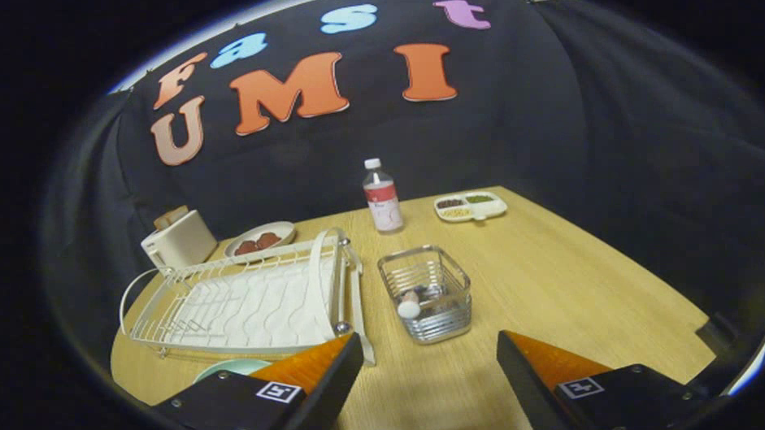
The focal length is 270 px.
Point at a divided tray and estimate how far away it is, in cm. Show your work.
Position in the image: (470, 206)
Opposite edges: (435, 209), (506, 204)
Size in pixels = √((506 − 435)² + (209 − 204)²) = 71 px
Actual size ≈ 16.4 cm
Depth = focal length × actual size / size in pixels = 270 × 16.4 / 71 = 62.4 cm
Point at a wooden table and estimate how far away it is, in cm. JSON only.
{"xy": [543, 286], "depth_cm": 34.5}
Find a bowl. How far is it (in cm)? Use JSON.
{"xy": [260, 239], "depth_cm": 59.1}
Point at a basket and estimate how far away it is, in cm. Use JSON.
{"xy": [426, 293], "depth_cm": 34.2}
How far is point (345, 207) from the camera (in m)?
0.752
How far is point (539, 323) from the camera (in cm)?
28.5
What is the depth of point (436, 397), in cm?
22.5
